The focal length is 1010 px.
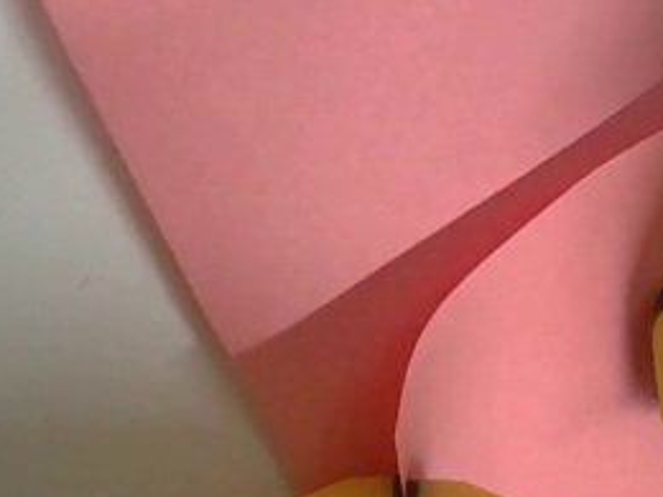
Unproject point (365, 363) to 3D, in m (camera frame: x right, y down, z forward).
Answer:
(0.003, 0.010, 0.094)

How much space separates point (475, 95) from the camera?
3.83 inches

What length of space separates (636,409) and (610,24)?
40 millimetres

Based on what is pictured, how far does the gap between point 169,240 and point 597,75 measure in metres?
0.048

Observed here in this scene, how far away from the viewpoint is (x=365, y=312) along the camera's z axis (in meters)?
0.094

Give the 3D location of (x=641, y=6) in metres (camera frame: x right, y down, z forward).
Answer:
(0.033, -0.026, 0.105)

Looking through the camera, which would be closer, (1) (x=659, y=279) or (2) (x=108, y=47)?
(2) (x=108, y=47)

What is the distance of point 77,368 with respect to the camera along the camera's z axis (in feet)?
0.282

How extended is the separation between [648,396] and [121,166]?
0.194 feet

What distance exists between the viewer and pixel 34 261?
0.084 meters

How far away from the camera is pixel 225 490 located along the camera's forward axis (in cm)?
9.2

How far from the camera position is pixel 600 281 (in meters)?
0.103

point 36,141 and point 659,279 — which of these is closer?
point 36,141

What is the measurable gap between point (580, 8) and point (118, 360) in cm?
5.7

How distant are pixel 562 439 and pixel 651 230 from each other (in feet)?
0.078

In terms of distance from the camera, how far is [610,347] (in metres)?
0.104

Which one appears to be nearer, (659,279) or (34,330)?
(34,330)

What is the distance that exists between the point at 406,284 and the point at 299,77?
0.072 ft

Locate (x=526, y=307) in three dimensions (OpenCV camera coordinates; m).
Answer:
(0.019, 0.006, 0.100)

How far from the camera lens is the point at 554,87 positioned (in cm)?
10.1

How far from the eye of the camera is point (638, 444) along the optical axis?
10.6 cm
